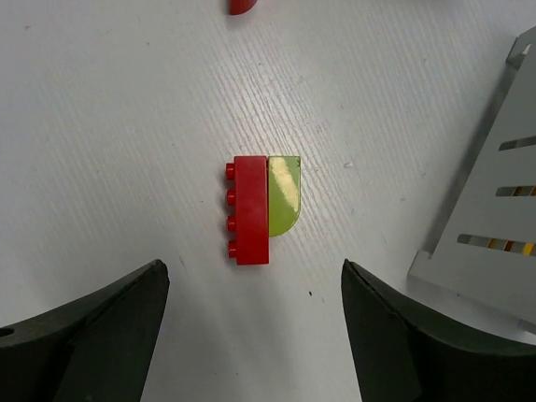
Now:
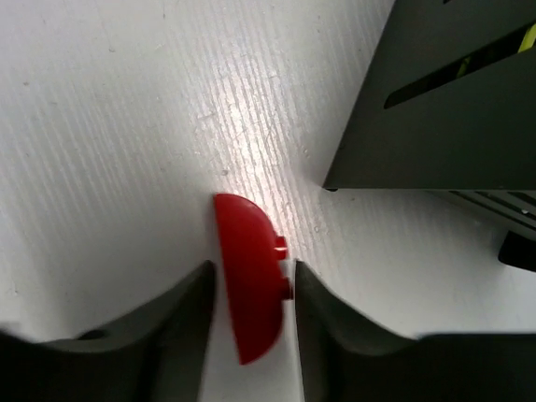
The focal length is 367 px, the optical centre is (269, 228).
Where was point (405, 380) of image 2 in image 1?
on the gripper
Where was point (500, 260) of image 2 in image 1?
out of view
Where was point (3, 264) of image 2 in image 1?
out of view
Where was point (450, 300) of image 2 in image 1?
out of view
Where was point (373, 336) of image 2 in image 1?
on the gripper
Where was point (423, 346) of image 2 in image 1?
on the gripper
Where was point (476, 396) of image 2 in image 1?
on the gripper
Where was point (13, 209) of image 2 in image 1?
out of view
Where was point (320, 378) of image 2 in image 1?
on the gripper
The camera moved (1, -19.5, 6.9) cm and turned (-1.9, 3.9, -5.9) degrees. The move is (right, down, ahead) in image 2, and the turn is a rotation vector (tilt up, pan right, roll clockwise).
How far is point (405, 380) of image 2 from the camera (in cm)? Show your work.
Same point in image 1: it moves with the camera, so can't triangulate
Estimated depth: about 3.7 cm
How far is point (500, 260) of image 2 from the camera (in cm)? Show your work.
Same point in image 1: out of view, so can't triangulate
Estimated depth: about 18.4 cm
